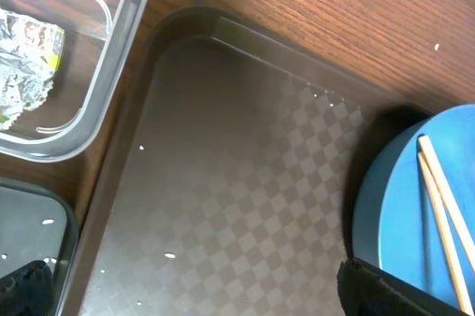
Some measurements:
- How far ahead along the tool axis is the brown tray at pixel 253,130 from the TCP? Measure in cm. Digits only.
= 14.9
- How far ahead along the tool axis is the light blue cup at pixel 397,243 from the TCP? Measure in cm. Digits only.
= 13.9
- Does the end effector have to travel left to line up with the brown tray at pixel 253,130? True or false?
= False
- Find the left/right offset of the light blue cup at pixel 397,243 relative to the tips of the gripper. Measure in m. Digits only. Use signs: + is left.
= -0.181
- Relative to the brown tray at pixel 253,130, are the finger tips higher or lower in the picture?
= Lower
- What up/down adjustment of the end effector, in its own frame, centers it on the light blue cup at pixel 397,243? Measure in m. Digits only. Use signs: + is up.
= -0.103
